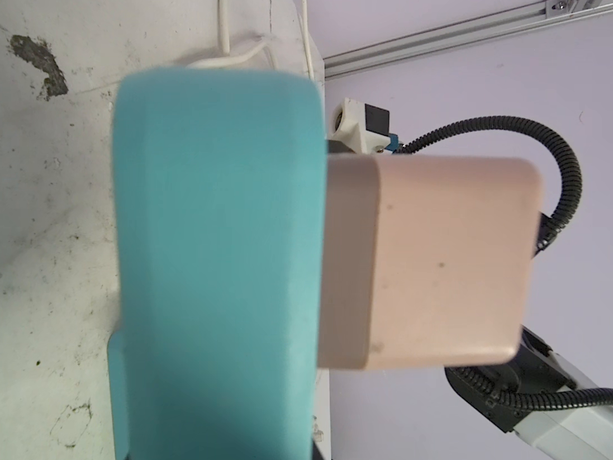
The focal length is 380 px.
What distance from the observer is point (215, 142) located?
2.03 inches

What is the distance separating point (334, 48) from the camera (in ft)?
2.51

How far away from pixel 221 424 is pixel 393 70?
80.3 centimetres

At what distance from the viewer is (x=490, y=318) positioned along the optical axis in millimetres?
84

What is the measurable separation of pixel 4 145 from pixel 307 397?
166mm

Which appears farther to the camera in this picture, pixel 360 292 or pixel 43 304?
pixel 43 304

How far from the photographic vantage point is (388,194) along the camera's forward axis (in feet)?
0.24

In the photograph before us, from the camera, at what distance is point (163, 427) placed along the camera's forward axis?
0.06 meters

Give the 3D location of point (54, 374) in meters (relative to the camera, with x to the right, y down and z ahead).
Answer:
(-0.123, 0.067, 0.162)

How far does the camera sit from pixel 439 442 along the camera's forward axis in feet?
2.38

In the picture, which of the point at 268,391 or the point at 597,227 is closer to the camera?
the point at 268,391

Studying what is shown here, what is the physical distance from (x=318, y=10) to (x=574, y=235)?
0.53 meters

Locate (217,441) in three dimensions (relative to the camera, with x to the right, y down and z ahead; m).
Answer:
(-0.015, 0.032, 0.059)

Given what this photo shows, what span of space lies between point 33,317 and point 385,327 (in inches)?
6.33

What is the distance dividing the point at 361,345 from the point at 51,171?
169mm

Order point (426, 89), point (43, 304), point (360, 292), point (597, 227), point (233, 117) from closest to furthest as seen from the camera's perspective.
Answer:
1. point (233, 117)
2. point (360, 292)
3. point (43, 304)
4. point (597, 227)
5. point (426, 89)

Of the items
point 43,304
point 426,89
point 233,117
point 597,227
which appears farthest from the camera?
point 426,89

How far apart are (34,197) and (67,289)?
4.6 cm

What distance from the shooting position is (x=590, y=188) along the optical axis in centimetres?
70.2

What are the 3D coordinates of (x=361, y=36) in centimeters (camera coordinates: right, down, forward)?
(9.2, -33.5, 73.9)

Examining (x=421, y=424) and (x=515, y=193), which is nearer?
(x=515, y=193)

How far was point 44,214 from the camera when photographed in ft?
0.53

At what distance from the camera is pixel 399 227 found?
7.5 cm
